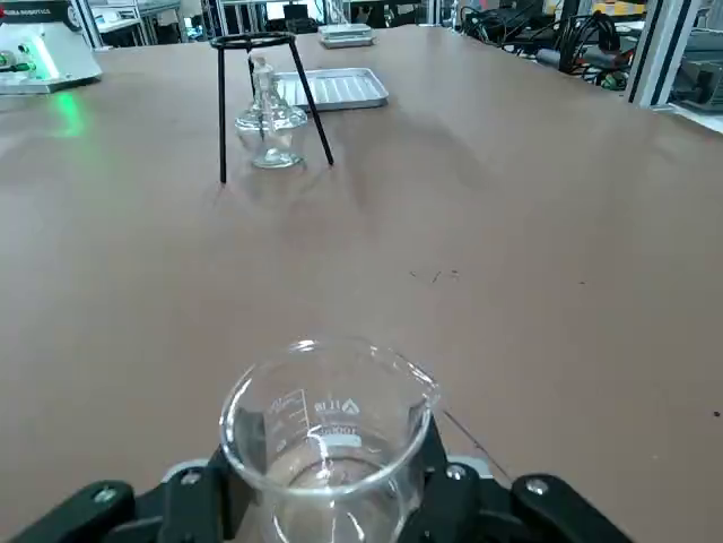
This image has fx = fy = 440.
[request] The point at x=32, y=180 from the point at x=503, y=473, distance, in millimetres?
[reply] 549
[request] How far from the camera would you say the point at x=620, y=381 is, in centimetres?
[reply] 21.7
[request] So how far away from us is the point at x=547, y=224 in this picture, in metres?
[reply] 0.350
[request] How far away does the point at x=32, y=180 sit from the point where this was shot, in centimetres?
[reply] 47.8
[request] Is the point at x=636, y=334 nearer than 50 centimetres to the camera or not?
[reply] yep
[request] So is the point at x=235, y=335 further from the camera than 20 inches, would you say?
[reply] nope
